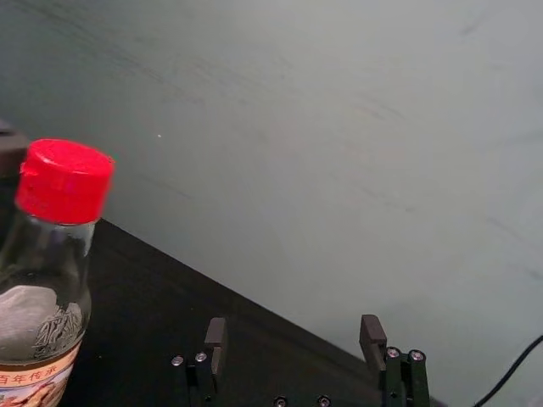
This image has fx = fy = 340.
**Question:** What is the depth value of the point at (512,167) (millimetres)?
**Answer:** Close to 568 mm.

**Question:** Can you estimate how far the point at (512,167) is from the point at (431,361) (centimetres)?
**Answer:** Straight line: 41.6 cm.

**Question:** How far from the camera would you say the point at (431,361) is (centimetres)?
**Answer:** Approximately 68.6 cm.

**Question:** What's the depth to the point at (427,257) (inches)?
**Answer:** Roughly 24.9 in from the viewpoint.

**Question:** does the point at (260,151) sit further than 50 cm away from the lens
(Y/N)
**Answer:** Y.

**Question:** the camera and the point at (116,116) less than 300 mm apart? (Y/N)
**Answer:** N.

